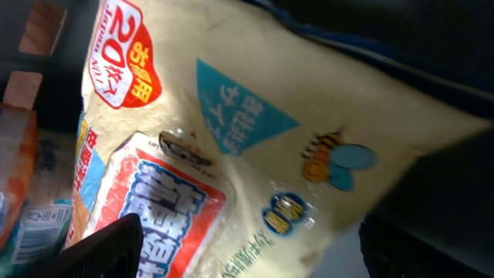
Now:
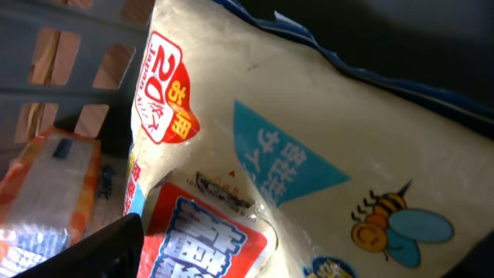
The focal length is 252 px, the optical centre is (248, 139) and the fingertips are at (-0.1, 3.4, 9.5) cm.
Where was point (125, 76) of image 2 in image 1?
[58, 41]
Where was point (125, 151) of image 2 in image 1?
[69, 123]
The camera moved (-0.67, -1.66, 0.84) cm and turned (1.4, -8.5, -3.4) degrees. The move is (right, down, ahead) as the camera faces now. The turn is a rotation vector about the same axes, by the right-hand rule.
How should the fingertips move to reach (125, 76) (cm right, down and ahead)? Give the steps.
Same point in image 1: (58, 41)
Lens distortion: small
Corrected for the turn = (58, 41) rotated by (-1.4, 8.5, 3.4) degrees = (118, 47)
Shift in y = 47 − 76 = -29 px
Pixels from centre = 47 − 139 = -92 px
Depth = (focal length × move down − pixels from centre × move ahead) ÷ shift = (252 × (-1.66) − (-92) × 0.84) ÷ (-29) = (-418.32 − (-77.28)) ÷ (-29) = -341.04 ÷ (-29) = 11.8 cm
Right of the camera = (x − centre x) × depth ÷ focal length = (125 − 248) × 11.8 ÷ 252 = -5.8 cm
Down from the camera = (y − centre y) × depth ÷ focal length = (76 − 139) × 11.8 ÷ 252 = -3.0 cm
From the fingertips = (right, down, depth) − fingertips = (-5.8, -3.0, 11.8) − (-0.1, 3.4, 9.5) = (-5.7, -6.4, 2.3) cm
Between the fingers? no
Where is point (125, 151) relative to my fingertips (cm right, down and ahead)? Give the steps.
Same point in image 1: (69, 123)
Lens distortion: small
Corrected for the turn = (69, 123) rotated by (-1.4, 8.5, 3.4) degrees = (121, 122)
Shift in y = 122 − 151 = -29 px
Pixels from centre = 122 − 139 = -17 px
Depth = (focal length × move down − pixels from centre × move ahead) ÷ shift = (252 × (-1.66) − (-17) × 0.84) ÷ (-29) = (-418.32 − (-14.28)) ÷ (-29) = -404.04 ÷ (-29) = 13.9 cm
Right of the camera = (x − centre x) × depth ÷ focal length = (125 − 248) × 13.9 ÷ 252 = -6.8 cm
Down from the camera = (y − centre y) × depth ÷ focal length = (151 − 139) × 13.9 ÷ 252 = 0.7 cm
From the fingertips = (right, down, depth) − fingertips = (-6.8, 0.7, 13.9) − (-0.1, 3.4, 9.5) = (-6.7, -2.7, 4.4) cm
Between the fingers? no
